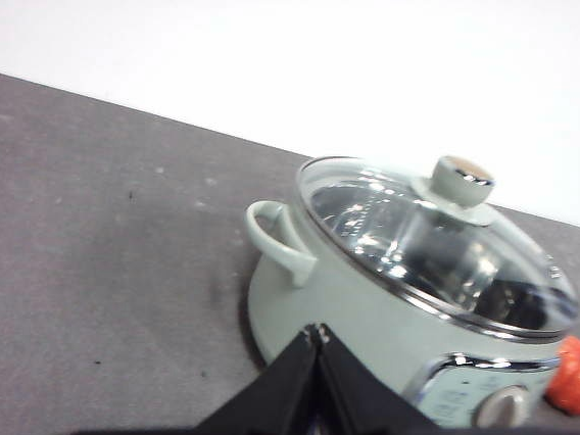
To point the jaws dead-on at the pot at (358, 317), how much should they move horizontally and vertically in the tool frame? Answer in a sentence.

The gripper should go 2.7 cm right and 7.0 cm down.

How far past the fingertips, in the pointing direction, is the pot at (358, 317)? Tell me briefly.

The pot at (358, 317): 13.9 cm.

